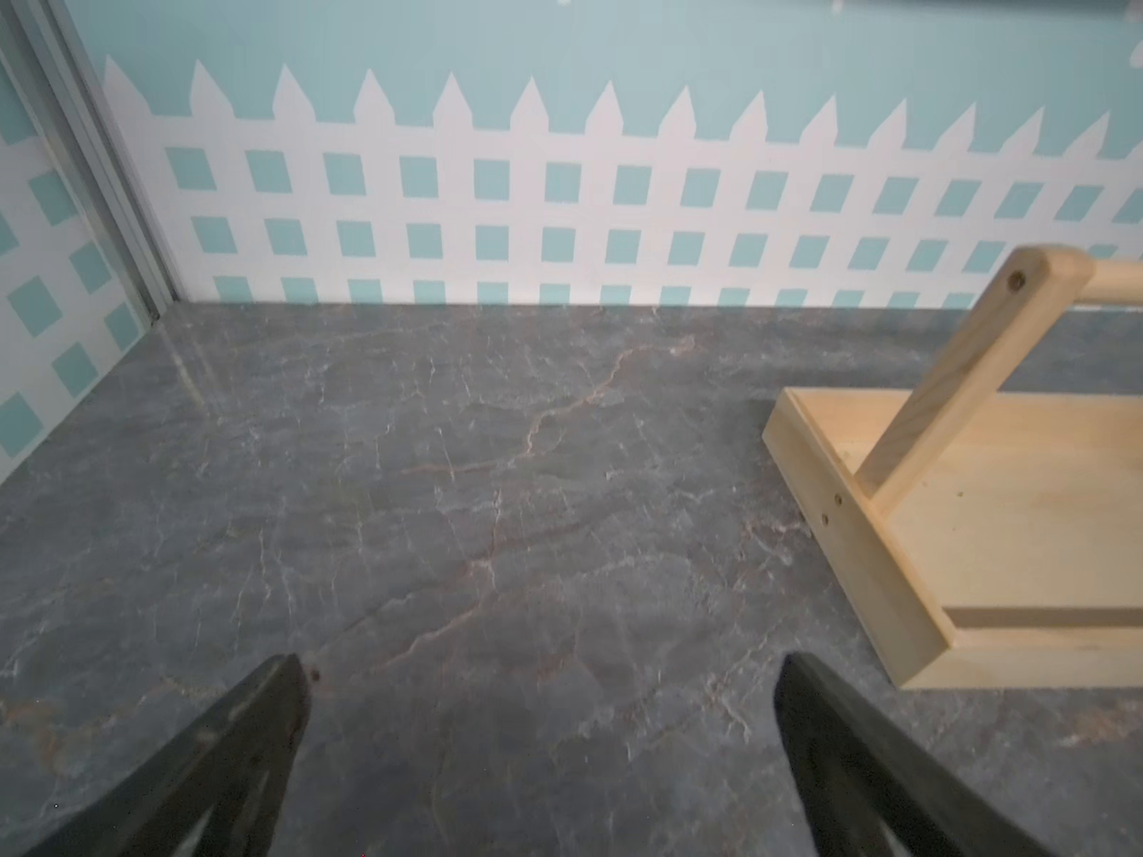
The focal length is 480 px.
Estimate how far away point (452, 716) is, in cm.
18.8
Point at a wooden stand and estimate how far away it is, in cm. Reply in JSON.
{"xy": [1008, 519], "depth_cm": 27.2}
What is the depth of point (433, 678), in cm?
19.8
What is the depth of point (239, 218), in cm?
40.6
